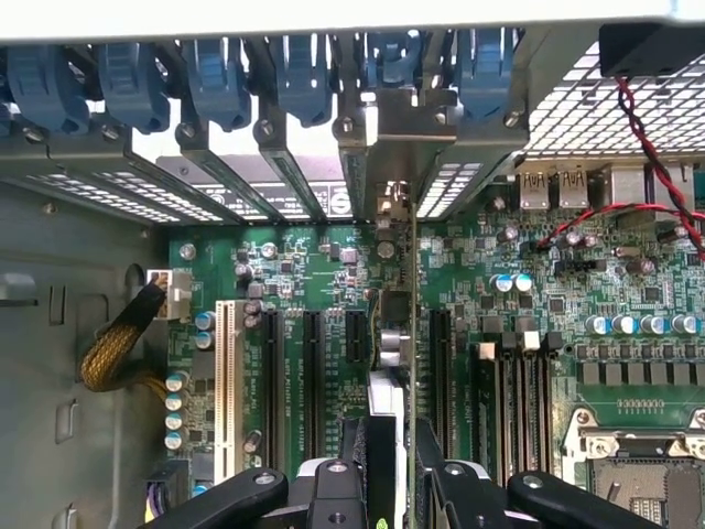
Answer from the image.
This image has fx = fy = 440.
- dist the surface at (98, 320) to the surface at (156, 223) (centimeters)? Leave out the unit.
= 5.5
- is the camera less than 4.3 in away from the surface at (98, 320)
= No.
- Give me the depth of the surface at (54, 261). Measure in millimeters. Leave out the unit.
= 153
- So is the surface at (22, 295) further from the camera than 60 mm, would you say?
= Yes.
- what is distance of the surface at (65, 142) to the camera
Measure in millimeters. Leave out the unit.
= 112
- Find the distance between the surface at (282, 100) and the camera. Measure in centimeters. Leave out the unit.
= 9.9
